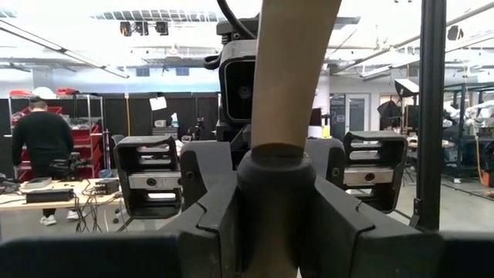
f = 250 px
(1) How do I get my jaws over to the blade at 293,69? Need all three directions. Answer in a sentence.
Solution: Measured from the fingertips in the gripper frame, the blade at 293,69 lies 0.4 cm to the right, 5.0 cm up and 1.7 cm back.
